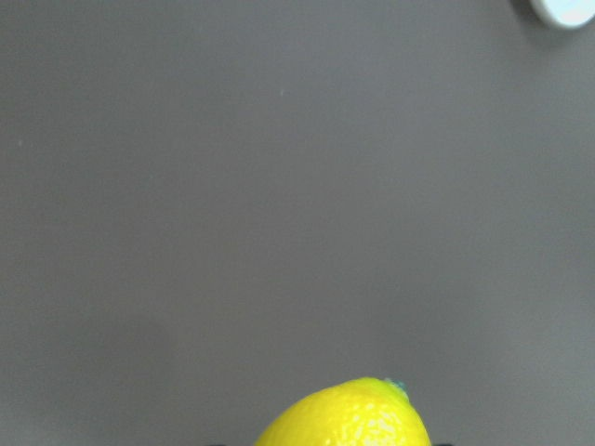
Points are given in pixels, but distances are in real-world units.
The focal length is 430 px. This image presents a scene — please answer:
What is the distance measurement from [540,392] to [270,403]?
0.244 meters

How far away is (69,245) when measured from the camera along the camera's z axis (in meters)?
0.190

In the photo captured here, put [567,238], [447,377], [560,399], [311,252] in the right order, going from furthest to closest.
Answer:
[560,399] → [567,238] → [447,377] → [311,252]

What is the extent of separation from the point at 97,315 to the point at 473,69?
0.248 metres

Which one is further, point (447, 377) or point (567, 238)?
point (567, 238)

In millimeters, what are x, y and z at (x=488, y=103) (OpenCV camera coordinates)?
(119, -76, 271)

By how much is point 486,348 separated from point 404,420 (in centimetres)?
22.0

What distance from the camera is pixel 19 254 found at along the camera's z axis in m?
0.183

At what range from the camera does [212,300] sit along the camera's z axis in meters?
0.223

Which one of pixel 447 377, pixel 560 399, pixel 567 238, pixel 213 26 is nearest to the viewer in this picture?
pixel 213 26

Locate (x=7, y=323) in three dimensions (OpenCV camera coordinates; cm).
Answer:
(-12.6, 4.3, 18.7)

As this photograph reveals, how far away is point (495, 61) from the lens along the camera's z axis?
26.6 centimetres

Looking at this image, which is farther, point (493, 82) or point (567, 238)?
point (567, 238)

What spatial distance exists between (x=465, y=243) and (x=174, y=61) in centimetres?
21.1

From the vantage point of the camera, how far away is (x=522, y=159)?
0.293 meters

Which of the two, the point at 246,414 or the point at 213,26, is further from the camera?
the point at 246,414

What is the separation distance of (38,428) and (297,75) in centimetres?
21.0

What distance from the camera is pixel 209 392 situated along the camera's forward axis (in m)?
0.232

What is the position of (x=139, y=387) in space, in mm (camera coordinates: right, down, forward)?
(-79, 81, 216)

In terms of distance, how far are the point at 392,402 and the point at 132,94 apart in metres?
0.160

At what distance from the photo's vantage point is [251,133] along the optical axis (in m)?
0.213

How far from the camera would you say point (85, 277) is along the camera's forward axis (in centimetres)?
19.6

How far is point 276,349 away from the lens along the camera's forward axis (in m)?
0.242
